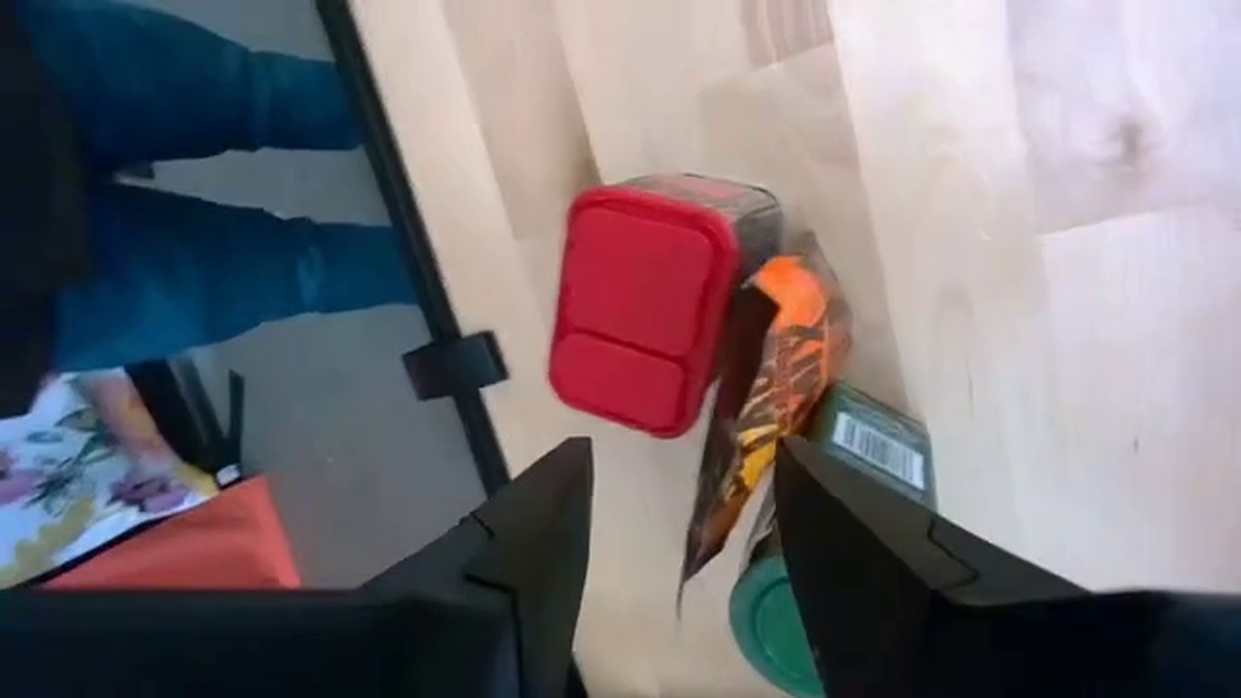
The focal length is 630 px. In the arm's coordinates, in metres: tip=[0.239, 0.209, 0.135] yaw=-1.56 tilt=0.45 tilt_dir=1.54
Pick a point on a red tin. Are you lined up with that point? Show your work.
Red tin: pixel (646, 307)
Spot straight below the gripper: (770, 351)
Offset right in the picture ≈ -0.032 m
Offset up in the picture ≈ 0.009 m
Picture right, in the arm's axes = (cos(yaw), sin(yaw)) = (cos(-1.56), sin(-1.56)) = (0.011, -1.000)
Picture up, in the arm's axes = (-sin(yaw), cos(yaw)) = (1.000, 0.011)
Move = offset right * picture right + offset up * picture up = -0.032 * (0.011, -1.000) + 0.009 * (1.000, 0.011) = (0.009, 0.032) m
Goal = tip + move = (0.239, 0.209) + (0.009, 0.032) = (0.248, 0.241) m
Distance to move = sqrt(0.009^2 + 0.032^2) = 0.033 m
Lined up (within 0.02 m)? 0.033 >= 0.02, so no
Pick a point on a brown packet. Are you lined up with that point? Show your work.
Brown packet: pixel (778, 396)
Spot straight below the gripper: (770, 351)
Offset right in the picture ≈ 0.002 m
Offset up in the picture ≈ -0.015 m
Picture right, in the arm's axes = (cos(yaw), sin(yaw)) = (cos(-1.56), sin(-1.56)) = (0.011, -1.000)
Picture up, in the arm's axes = (-sin(yaw), cos(yaw)) = (1.000, 0.011)
Move = offset right * picture right + offset up * picture up = 0.002 * (0.011, -1.000) + (-0.015) * (1.000, 0.011) = (-0.015, -0.002) m
Goal = tip + move = (0.239, 0.209) + (-0.015, -0.002) = (0.224, 0.207) m
Distance to move = sqrt((-0.015)^2 + (-0.002)^2) = 0.015 m
Lined up (within 0.02 m)? 0.015 < 0.02, so yes
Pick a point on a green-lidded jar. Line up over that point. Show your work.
Green-lidded jar: pixel (774, 625)
Spot straight below the gripper: (770, 351)
Offset right in the picture ≈ 0.013 m
Offset up in the picture ≈ -0.060 m
Picture right, in the arm's axes = (cos(yaw), sin(yaw)) = (cos(-1.56), sin(-1.56)) = (0.011, -1.000)
Picture up, in the arm's axes = (-sin(yaw), cos(yaw)) = (1.000, 0.011)
Move = offset right * picture right + offset up * picture up = 0.013 * (0.011, -1.000) + (-0.060) * (1.000, 0.011) = (-0.060, -0.014) m
Goal = tip + move = (0.239, 0.209) + (-0.060, -0.014) = (0.179, 0.195) m
Distance to move = sqrt((-0.060)^2 + (-0.014)^2) = 0.062 m
Already lined up (within 0.02 m)? 0.062 >= 0.02, so no
